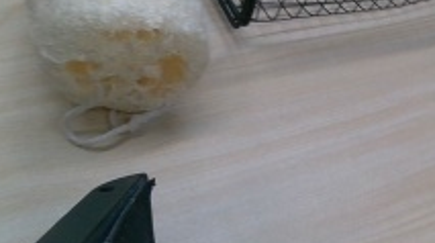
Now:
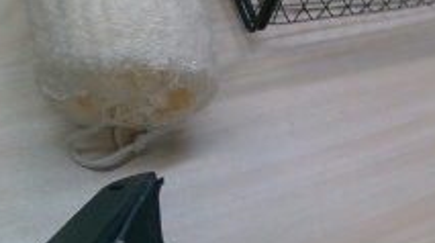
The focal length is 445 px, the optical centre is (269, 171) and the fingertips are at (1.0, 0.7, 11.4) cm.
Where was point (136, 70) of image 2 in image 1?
[132, 27]
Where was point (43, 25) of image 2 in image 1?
out of view
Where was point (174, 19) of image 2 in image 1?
out of view
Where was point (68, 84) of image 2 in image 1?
[67, 45]
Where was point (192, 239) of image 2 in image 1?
[190, 213]
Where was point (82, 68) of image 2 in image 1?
[81, 24]
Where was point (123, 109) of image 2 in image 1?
[118, 80]
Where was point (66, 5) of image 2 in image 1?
out of view
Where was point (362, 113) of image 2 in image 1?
[348, 98]
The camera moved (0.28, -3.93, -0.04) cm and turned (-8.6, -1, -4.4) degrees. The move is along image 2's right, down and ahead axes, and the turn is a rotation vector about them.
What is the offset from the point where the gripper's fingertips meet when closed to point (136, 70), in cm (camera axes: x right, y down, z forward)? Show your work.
Match in image 1: (132, 27)
Lens distortion: small
Corrected for the turn = (132, 27) rotated by (8.6, 1, 4.4) degrees = (147, -61)
Parallax in y = -61 - 70 = -131 px
Pixels from centre = -61 - 171 = -232 px
Depth = (focal length × move down - pixels from centre × move ahead) / parallax = (445 × (-3.93) - (-232) × (-0.04)) / (-131) = (-1748.85 - 9.28) / (-131) = -1758.13 / (-131) = 13.4 cm
Right of the camera = (x - centre x) × depth / focal length = (136 - 269) × 13.4 / 445 = -4.0 cm
Down from the camera = (y - centre y) × depth / focal length = (70 - 171) × 13.4 / 445 = -3.0 cm
Offset = (right, down, depth) - fingertips = (-4.0, -3.0, 13.4) - (1.0, 0.7, 11.4) = (-5.0, -3.7, 2.0) cm
Is that point where the fingertips would close? no
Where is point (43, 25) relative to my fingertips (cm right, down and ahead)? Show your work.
Match in image 1: out of view, so can't triangulate
Depth ≈ 13.3 cm
Right of the camera = (x - centre x) × depth / focal length = (43 - 269) × 13.3 / 445 = -6.8 cm
Down from the camera = (y - centre y) × depth / focal length = (25 - 171) × 13.3 / 445 = -4.4 cm
Offset = (right, down, depth) - fingertips = (-6.8, -4.4, 13.3) - (1.0, 0.7, 11.4) = (-7.8, -5.1, 1.9) cm
Is that point where the fingertips would close? no
